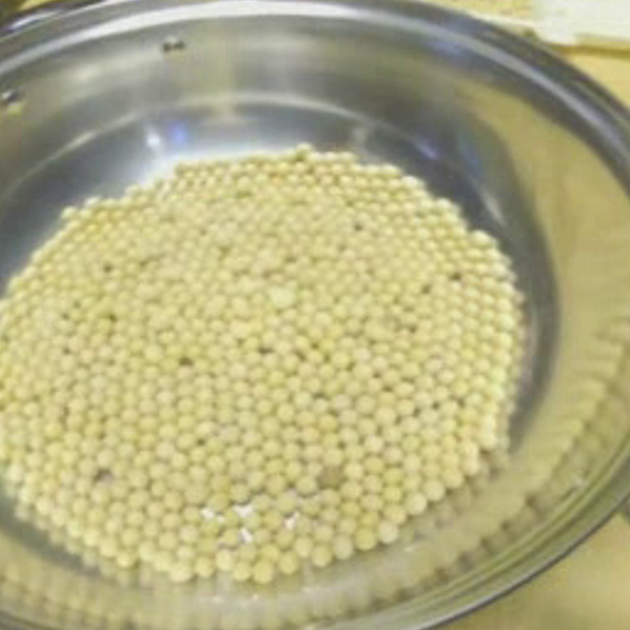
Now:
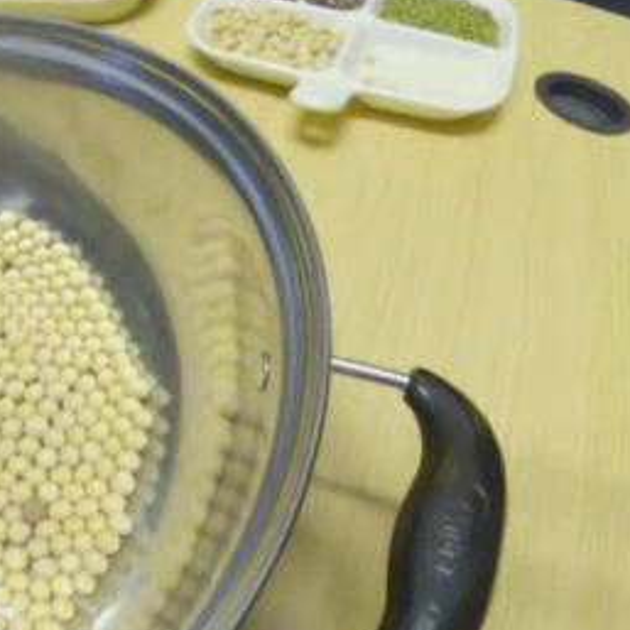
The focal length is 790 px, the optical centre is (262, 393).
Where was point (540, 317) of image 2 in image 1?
out of view
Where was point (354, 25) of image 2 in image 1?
out of view
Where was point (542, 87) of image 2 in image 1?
out of view
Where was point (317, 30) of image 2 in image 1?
out of view
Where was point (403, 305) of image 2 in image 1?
out of view
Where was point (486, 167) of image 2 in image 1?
out of view
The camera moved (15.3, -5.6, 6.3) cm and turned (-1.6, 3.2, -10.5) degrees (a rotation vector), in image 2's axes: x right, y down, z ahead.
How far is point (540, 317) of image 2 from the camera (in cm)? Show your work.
In image 1: out of view, so can't triangulate
Estimated depth ≈ 26.8 cm
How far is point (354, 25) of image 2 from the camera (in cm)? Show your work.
In image 1: out of view, so can't triangulate
Estimated depth ≈ 34.7 cm
